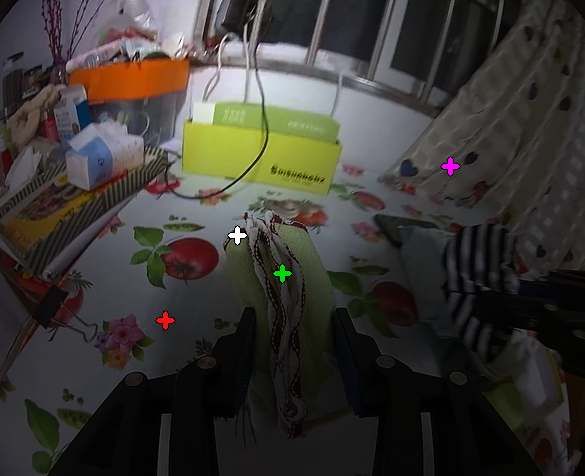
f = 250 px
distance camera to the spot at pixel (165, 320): 19.5cm
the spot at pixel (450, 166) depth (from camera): 49.8cm
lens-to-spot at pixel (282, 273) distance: 10.5cm
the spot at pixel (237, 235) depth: 13.1cm
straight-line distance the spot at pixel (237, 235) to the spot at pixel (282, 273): 4.0cm
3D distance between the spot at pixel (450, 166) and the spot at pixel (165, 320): 63.5cm
